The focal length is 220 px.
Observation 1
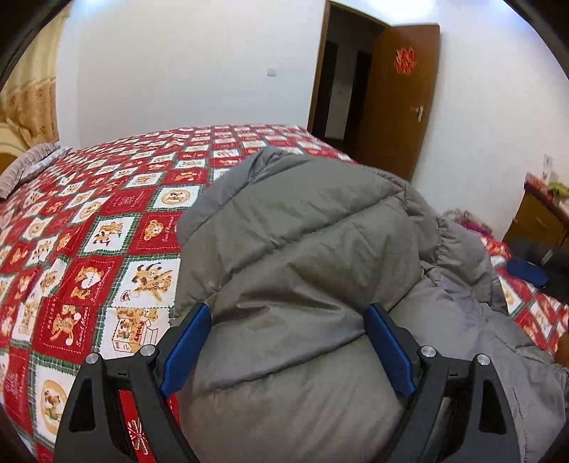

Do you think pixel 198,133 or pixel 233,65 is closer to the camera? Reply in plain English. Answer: Between pixel 198,133 and pixel 233,65, the one more in the foreground is pixel 198,133.
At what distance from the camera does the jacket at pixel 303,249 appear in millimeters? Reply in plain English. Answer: The scene depth at the jacket at pixel 303,249 is 109 millimeters.
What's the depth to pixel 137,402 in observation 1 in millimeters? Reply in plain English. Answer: Looking through the camera, pixel 137,402 in observation 1 is about 38 millimeters away.
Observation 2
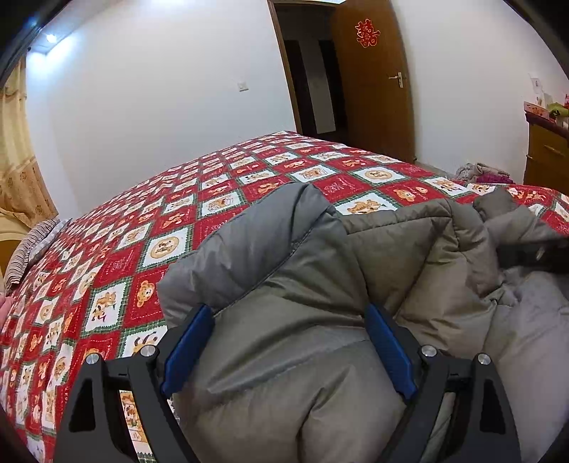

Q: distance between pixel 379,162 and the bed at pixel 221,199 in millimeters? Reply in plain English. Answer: The vector from pixel 379,162 to the bed at pixel 221,199 has a length of 371 millimeters.
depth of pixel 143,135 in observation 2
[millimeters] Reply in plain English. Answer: The distance between the lens and pixel 143,135 in observation 2 is 1394 millimeters.
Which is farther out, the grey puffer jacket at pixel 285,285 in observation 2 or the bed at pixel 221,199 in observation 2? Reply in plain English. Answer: Of the grey puffer jacket at pixel 285,285 in observation 2 and the bed at pixel 221,199 in observation 2, the camera is farther from the bed.
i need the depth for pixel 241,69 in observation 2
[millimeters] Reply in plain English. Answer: Pixel 241,69 in observation 2 sits 1431 millimeters from the camera.
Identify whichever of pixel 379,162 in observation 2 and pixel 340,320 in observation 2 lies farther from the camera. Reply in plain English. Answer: Of the pair pixel 379,162 in observation 2 and pixel 340,320 in observation 2, the one farther out is pixel 379,162 in observation 2.
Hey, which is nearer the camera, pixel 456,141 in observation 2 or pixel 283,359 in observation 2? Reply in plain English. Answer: Looking at pixel 456,141 in observation 2 and pixel 283,359 in observation 2, what sits nearer the lens is pixel 283,359 in observation 2.
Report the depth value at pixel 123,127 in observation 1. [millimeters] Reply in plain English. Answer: Pixel 123,127 in observation 1 lies at roughly 1314 millimeters from the camera.
